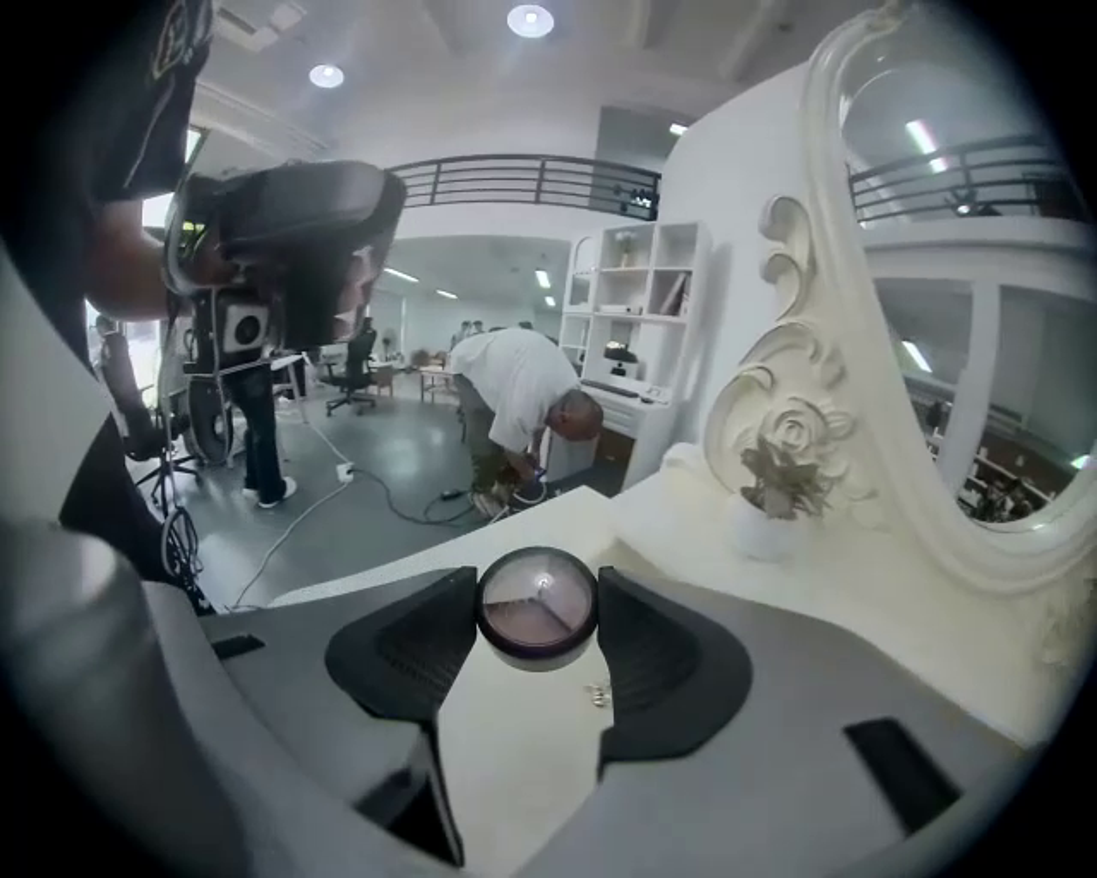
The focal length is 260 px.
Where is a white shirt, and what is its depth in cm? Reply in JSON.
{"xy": [520, 372], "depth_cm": 101.1}
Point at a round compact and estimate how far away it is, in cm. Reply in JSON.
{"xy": [539, 595], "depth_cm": 8.9}
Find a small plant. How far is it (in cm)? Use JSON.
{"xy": [785, 486], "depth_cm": 15.1}
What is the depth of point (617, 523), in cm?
20.4
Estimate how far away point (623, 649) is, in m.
0.07
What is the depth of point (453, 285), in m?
4.38
